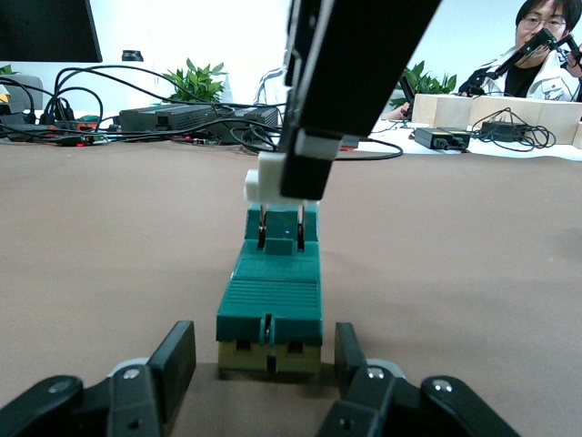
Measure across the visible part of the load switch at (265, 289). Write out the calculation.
True span ≈ 4.2 cm
Edge pixels: (225, 289), (321, 289)
Span in pixels = 321 - 225 = 96 px
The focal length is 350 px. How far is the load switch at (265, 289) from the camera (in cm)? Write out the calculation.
Distance from the camera = focal length * true span / span in pixels = 350 * 4.2 / 96 = 15.3 cm
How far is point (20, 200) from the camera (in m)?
0.351
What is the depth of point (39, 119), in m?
0.731
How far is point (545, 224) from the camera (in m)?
0.320
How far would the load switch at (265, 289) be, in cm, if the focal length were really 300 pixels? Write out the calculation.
Distance from the camera = focal length * true span / span in pixels = 300 * 4.2 / 96 = 13.1 cm
